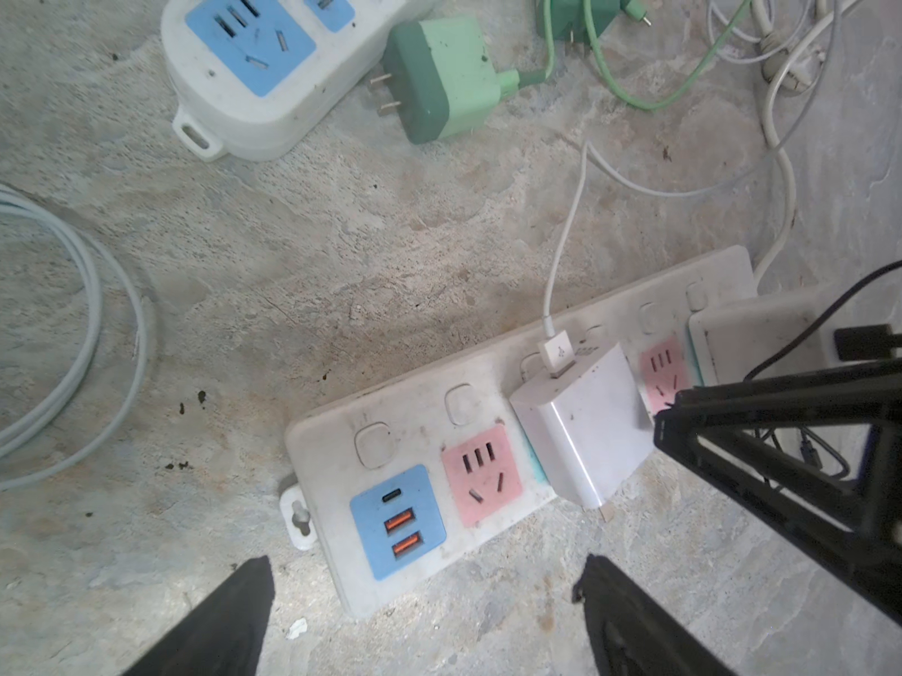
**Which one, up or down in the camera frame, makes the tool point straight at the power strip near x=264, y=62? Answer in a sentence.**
In my own camera frame, to point at the power strip near x=264, y=62 I have to go up.

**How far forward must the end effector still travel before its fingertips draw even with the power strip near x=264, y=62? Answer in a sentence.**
Only counting the approach direction, the power strip near x=264, y=62 is forward of the fingertip plane by 0.111 metres.

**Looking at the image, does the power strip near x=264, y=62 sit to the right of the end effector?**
No.

